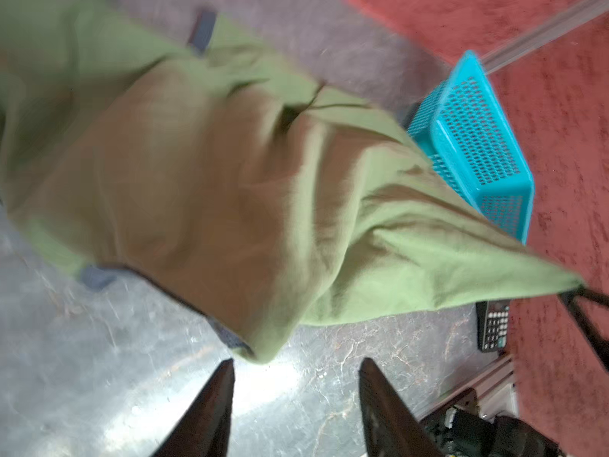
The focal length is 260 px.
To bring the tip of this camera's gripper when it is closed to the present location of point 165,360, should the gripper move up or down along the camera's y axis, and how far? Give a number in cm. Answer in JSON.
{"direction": "down", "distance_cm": 7.8}

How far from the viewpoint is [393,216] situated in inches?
10.46

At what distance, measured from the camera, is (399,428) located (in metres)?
0.065

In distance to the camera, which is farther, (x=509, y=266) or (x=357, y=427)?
(x=357, y=427)

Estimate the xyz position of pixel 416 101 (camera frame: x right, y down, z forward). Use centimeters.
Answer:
(24.9, -26.6, 57.8)

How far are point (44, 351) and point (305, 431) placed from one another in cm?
30.3

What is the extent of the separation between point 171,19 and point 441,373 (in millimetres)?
704

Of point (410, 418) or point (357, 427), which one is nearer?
point (410, 418)

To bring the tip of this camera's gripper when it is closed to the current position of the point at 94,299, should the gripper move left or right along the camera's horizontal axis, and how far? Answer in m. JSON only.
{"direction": "left", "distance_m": 0.195}

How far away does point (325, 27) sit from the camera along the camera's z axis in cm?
44.2

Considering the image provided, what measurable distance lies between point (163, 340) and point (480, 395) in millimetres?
670

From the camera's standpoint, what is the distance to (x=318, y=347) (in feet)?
1.214

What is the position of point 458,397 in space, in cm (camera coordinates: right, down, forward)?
(31.3, 32.1, 53.3)

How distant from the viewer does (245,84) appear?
0.301 metres

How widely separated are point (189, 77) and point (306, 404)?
39.2 cm

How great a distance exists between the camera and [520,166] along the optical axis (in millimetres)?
599

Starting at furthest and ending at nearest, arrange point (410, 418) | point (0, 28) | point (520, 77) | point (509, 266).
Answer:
point (520, 77) → point (509, 266) → point (0, 28) → point (410, 418)

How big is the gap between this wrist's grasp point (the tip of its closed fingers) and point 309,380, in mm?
300

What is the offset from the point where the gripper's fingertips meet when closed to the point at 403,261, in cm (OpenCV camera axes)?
(10.1, -2.0, 16.3)

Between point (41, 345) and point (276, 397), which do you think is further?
point (276, 397)

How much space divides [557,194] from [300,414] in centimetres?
72.0

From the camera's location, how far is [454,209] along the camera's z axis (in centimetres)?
28.8

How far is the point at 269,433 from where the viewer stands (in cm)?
31.7

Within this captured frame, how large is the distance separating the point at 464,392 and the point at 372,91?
0.604m

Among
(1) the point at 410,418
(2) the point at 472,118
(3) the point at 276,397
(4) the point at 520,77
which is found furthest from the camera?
(4) the point at 520,77

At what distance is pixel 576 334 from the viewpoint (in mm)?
590

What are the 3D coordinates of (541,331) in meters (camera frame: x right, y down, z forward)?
(0.575, 0.233, 0.640)
